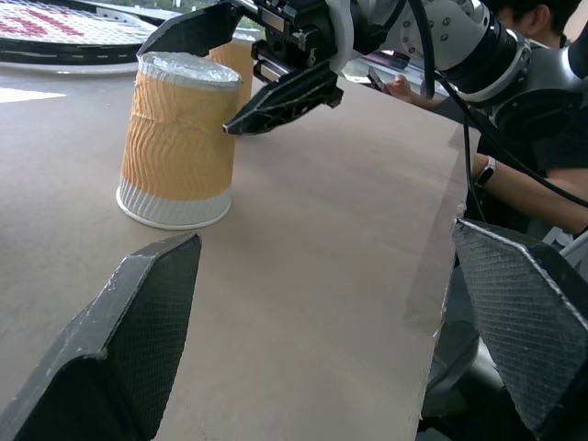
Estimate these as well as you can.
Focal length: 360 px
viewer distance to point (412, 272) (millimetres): 254
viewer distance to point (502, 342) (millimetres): 79
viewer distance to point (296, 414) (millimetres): 147
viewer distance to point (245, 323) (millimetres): 178
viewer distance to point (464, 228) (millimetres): 95
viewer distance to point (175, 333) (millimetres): 82
